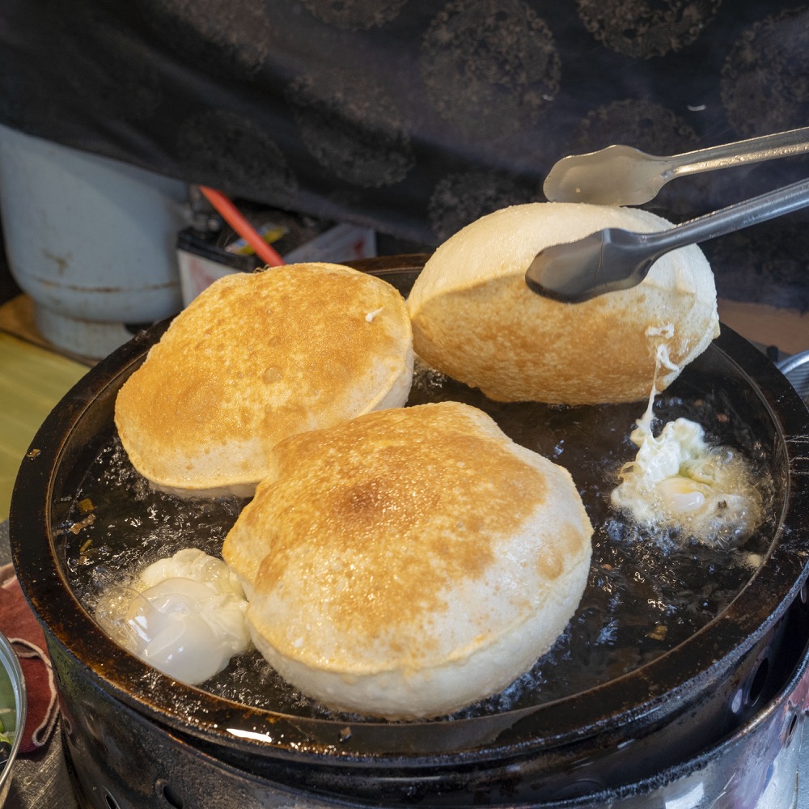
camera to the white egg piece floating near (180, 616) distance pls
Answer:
0.661 meters.
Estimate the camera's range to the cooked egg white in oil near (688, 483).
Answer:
0.742 meters.
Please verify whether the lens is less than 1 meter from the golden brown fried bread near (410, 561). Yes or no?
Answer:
Yes.
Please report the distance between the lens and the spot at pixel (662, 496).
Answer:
0.734 meters.
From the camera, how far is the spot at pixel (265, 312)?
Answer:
0.774 meters.
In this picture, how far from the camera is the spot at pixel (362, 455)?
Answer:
0.688 meters.
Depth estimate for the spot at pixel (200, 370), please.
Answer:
0.752 meters.
